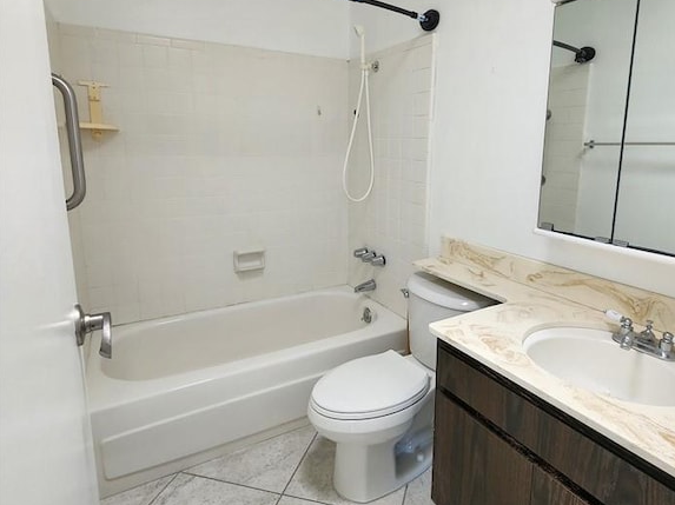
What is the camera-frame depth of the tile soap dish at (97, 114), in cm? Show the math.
Edges: (81, 81), (100, 138)
Physical size across the view ≈ 28.4 cm
Apparent size = √((100 − 81)² + (138 − 81)²) = 60 px
Focal length ≈ 400 px
Depth = focal length × physical size ÷ apparent size = 400 × 28.4 ÷ 60 = 189.3 cm
